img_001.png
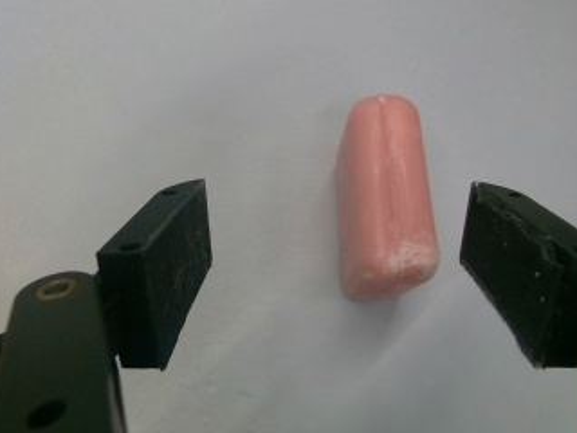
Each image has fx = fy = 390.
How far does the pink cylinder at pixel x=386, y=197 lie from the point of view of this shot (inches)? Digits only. 5.5
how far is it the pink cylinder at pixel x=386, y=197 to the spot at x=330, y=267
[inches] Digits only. 2.2
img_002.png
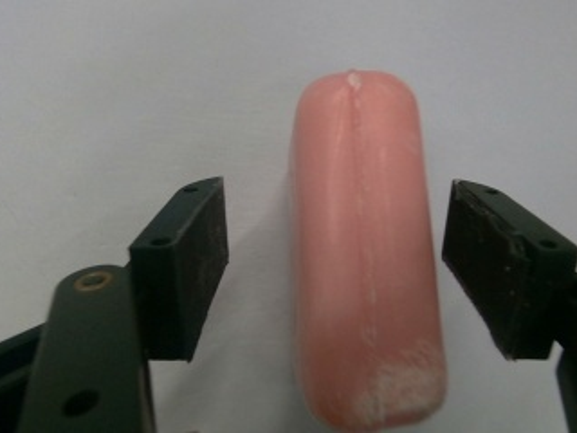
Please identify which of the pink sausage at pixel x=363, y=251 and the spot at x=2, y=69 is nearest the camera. pink sausage at pixel x=363, y=251
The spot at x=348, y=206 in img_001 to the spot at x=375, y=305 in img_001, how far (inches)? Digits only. 2.1
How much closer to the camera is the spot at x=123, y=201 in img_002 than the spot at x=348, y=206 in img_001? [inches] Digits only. 1.0
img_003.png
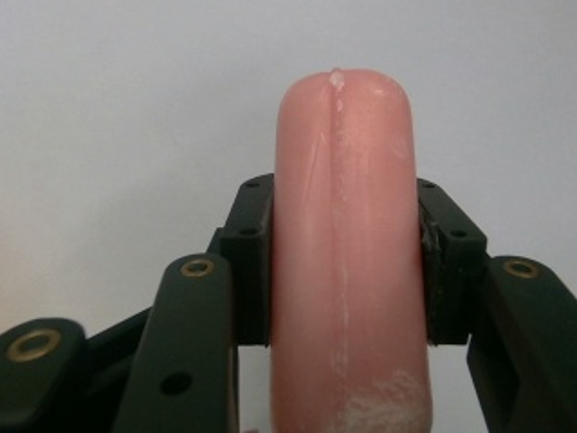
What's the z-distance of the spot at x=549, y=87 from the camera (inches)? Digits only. 8.6
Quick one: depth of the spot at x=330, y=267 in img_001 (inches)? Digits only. 7.3
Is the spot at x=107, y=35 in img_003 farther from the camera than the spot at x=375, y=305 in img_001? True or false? True.
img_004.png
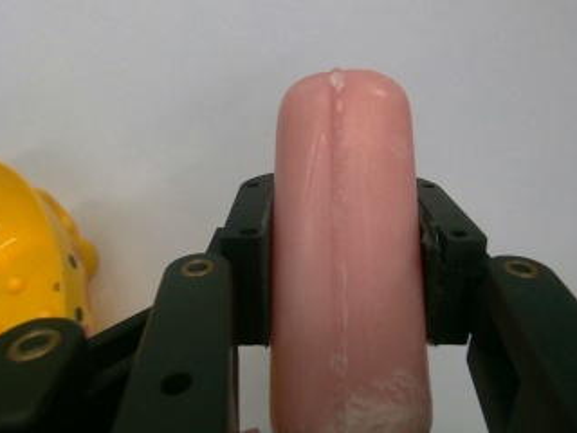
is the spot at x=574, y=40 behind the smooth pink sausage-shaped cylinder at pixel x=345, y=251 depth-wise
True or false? True.
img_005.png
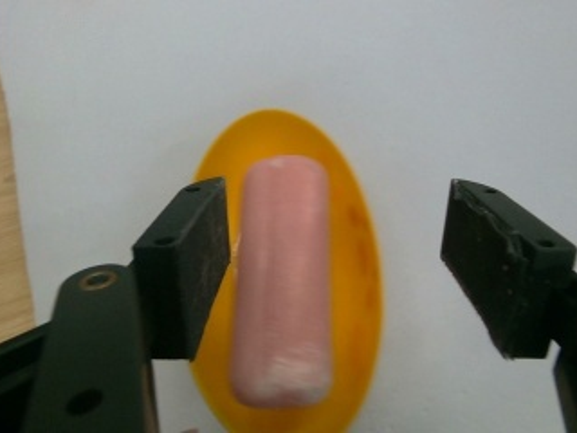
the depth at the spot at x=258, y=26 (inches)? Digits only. 10.1
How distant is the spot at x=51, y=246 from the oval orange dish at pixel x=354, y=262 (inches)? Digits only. 5.9
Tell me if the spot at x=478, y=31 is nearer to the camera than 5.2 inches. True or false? False.
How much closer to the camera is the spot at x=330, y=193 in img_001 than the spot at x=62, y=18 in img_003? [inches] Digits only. 1.3
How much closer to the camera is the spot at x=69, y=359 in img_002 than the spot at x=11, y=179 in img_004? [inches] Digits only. 4.2
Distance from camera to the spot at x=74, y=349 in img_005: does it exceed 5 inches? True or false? False.
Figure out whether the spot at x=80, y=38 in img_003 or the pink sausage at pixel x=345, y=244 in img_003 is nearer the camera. pink sausage at pixel x=345, y=244 in img_003
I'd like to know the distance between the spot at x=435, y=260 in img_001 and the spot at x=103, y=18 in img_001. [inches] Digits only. 9.2
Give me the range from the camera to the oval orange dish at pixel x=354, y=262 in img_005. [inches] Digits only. 6.3
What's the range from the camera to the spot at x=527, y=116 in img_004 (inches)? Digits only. 9.1
